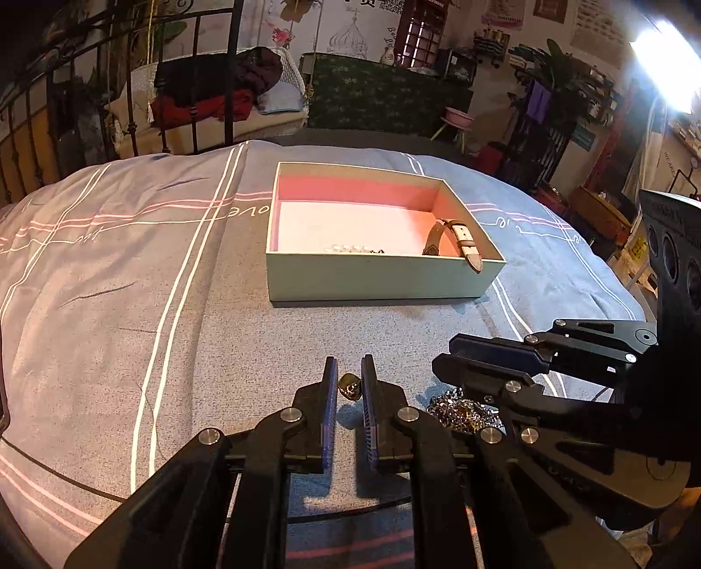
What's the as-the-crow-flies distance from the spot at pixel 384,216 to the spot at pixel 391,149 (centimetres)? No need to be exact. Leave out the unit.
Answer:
205
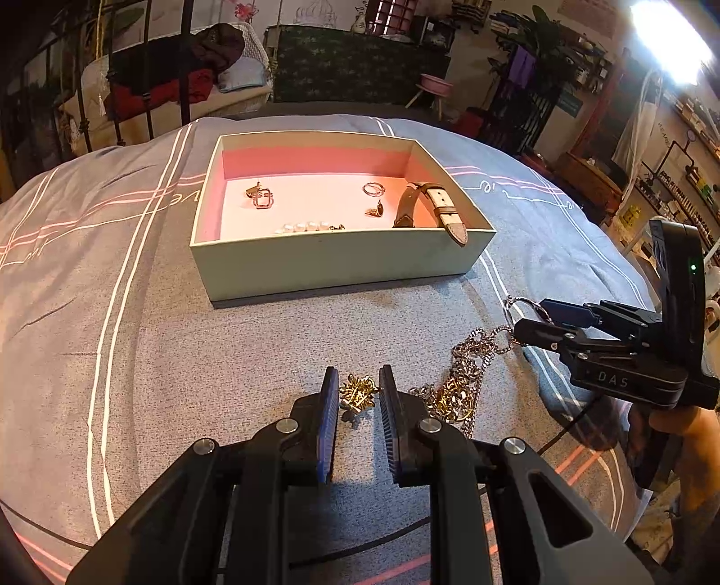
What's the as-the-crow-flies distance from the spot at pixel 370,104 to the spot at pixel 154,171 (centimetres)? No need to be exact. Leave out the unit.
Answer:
260
